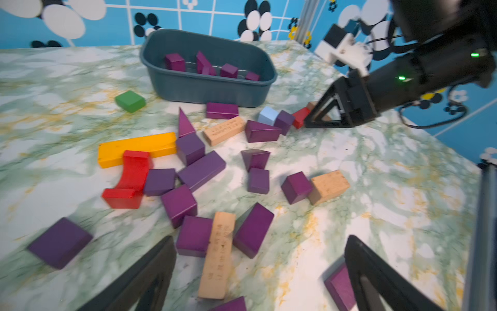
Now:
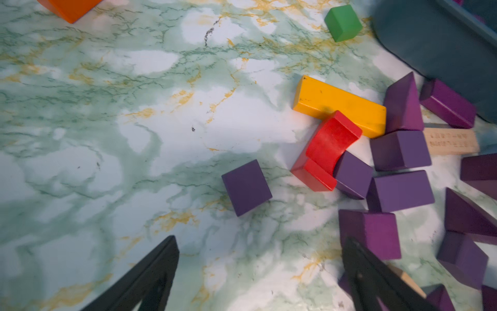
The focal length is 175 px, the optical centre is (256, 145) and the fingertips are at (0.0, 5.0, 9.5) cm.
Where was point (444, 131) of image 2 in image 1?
[220, 124]
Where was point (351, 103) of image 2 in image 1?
[146, 141]
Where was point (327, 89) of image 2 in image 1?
[123, 142]
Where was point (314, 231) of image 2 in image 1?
[146, 234]
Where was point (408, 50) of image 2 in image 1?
[182, 96]
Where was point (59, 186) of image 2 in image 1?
out of view
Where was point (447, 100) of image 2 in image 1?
[217, 109]
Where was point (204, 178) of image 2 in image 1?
[13, 266]
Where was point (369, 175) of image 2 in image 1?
[172, 173]
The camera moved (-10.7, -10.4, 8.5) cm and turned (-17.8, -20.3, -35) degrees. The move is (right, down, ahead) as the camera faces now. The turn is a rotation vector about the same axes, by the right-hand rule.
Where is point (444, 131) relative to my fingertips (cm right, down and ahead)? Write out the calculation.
Same point in image 1: (220, 124)
Lens distortion: small
Corrected for the turn = (220, 124) rotated by (17.8, 20.3, 35) degrees = (317, 68)
Parallax in x = 317 − 444 = -127 px
Pixels from centre = 317 − 256 = 61 px
Depth = (focal length × move right − pixels from centre × move ahead) / parallax = (175 × (-10.7) − 61 × 8.5) / (-127) = (-1872.5 − 518.5) / (-127) = -2391 / (-127) = 18.8 cm
Right of the camera = (x − centre x) × depth / focal length = (444 − 256) × 18.8 / 175 = 20.2 cm
Down from the camera = (y − centre y) × depth / focal length = (131 − 145) × 18.8 / 175 = -1.5 cm
Offset = (right, down, depth) − fingertips = (20.2, -1.5, 18.8) − (0.0, 5.0, 9.5) = (20.2, -6.5, 9.3) cm
Would closing now pinch that exact spot? no
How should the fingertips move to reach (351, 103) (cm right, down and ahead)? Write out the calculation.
Same point in image 1: (146, 141)
Lens distortion: small
Corrected for the turn = (146, 141) rotated by (17.8, 20.3, 35) degrees = (246, 47)
Parallax in x = 246 − 351 = -105 px
Pixels from centre = 246 − 256 = -10 px
Depth = (focal length × move right − pixels from centre × move ahead) / parallax = (175 × (-10.7) − (-10) × 8.5) / (-105) = (-1872.5 − (-85)) / (-105) = -1787.5 / (-105) = 17.0 cm
Right of the camera ≈ 9.2 cm
Down from the camera ≈ -3.9 cm
Offset = (right, down, depth) − fingertips = (9.2, -3.9, 17.0) − (0.0, 5.0, 9.5) = (9.2, -8.9, 7.5) cm
Would closing now pinch that exact spot? no
